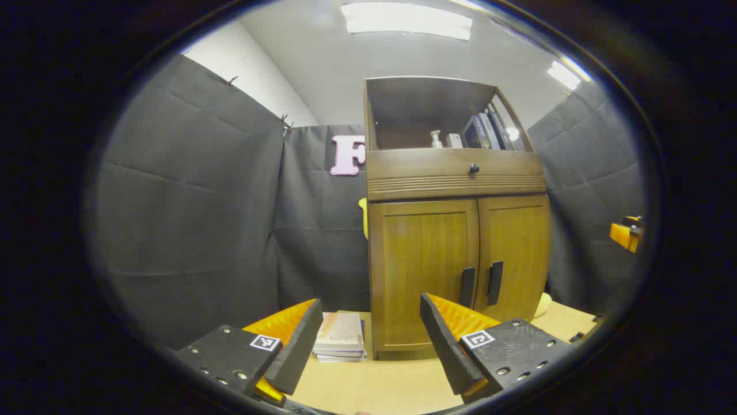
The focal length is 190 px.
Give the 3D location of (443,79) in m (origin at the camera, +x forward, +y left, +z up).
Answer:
(0.552, -0.323, 0.641)

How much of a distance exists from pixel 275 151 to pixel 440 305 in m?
1.295

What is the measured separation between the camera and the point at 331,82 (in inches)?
71.56

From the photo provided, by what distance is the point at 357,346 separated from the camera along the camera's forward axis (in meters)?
0.418

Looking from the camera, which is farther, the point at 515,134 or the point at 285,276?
the point at 285,276

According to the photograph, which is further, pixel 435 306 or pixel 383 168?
pixel 383 168

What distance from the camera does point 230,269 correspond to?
609mm

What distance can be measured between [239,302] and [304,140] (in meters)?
1.254

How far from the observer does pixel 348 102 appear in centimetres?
223.0

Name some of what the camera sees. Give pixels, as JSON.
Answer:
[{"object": "bench", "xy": [397, 386]}, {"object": "dark vertical handle", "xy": [467, 287]}, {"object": "shoe cabinet", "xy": [455, 230]}]

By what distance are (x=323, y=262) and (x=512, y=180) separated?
1018 mm

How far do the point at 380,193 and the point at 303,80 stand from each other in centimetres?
245.8

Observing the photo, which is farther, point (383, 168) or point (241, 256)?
point (241, 256)

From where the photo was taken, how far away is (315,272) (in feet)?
3.278

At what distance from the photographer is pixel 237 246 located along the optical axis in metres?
0.686

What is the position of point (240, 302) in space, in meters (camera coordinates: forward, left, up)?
(0.596, 0.592, -0.485)

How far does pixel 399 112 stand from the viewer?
83.2cm

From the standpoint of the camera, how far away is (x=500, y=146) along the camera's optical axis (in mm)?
622
